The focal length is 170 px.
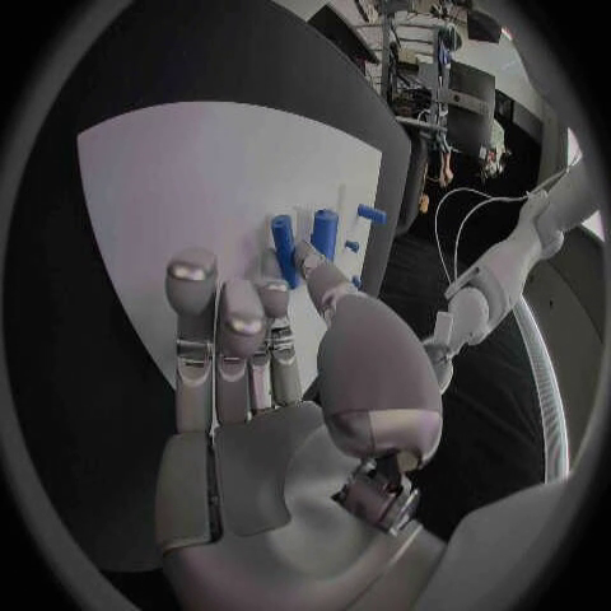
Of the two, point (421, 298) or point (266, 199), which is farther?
point (421, 298)

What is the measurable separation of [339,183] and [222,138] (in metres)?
0.149

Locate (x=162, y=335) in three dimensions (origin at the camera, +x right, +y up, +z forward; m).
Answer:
(-0.093, -0.016, 0.092)

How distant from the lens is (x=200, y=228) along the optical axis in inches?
3.61

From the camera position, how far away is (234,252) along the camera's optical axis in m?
0.119

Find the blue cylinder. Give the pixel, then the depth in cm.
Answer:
[284, 248], 12.9 cm

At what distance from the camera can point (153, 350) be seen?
3.47 inches

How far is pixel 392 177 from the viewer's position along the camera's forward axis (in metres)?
0.368

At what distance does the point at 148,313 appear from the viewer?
8.0 cm

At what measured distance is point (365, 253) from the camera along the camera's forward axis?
0.381 m

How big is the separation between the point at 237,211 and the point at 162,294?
67 mm

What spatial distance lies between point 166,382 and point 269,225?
133 millimetres

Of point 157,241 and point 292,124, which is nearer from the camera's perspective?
point 157,241

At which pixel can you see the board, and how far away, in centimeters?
[166,191], 6.7 centimeters

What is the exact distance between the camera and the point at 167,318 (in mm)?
92

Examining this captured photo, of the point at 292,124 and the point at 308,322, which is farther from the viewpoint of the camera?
the point at 308,322

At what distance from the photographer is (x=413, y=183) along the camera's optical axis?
3.557ft

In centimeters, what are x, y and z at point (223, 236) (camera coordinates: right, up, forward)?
(-5.3, 3.8, 10.7)
